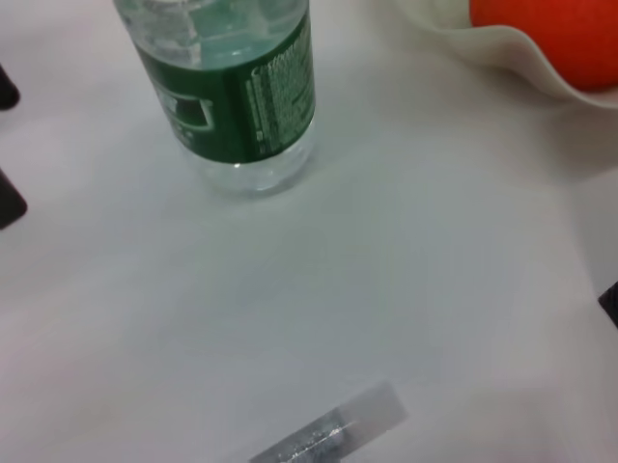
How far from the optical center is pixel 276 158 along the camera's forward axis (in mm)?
226

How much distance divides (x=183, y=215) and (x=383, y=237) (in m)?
0.08

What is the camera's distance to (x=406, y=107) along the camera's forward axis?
267 millimetres

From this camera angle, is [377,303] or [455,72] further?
[455,72]

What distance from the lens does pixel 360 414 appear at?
0.674 ft

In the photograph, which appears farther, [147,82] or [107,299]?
[147,82]

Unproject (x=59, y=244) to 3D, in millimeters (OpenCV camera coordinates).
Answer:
(-105, 5, 243)

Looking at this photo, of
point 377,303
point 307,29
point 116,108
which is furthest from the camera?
point 116,108

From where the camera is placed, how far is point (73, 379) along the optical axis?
0.711 ft

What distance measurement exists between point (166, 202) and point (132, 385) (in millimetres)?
77

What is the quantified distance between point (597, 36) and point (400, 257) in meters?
0.11

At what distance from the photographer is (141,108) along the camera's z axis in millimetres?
273

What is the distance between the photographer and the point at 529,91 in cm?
26.7

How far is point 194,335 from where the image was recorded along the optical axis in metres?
0.22

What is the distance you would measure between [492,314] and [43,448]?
168mm

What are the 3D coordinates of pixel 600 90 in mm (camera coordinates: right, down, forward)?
(116, -58, 241)

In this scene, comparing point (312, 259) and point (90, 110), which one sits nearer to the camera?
point (312, 259)

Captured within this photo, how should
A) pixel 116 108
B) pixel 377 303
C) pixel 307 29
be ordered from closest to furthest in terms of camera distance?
1. pixel 307 29
2. pixel 377 303
3. pixel 116 108

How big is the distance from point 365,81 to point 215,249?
107 mm

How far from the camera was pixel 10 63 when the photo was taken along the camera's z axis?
11.40 inches

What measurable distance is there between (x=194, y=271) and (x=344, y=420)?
82 millimetres

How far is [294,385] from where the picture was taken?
211 millimetres

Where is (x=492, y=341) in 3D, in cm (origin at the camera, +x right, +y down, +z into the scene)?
(6.5, 4.0, 21.5)
